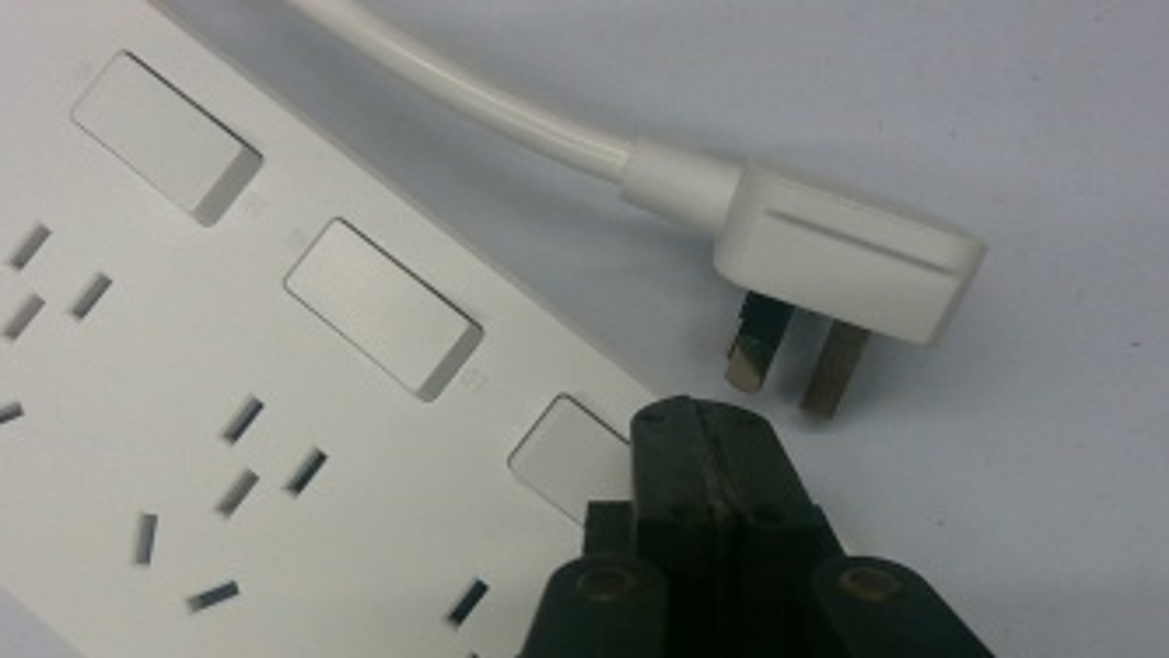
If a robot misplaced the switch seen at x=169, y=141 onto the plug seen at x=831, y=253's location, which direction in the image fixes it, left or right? Left.
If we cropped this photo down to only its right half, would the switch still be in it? No.
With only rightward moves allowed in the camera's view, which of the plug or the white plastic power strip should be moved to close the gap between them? The white plastic power strip.
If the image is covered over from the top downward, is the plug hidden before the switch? No.
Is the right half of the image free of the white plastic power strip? Yes.
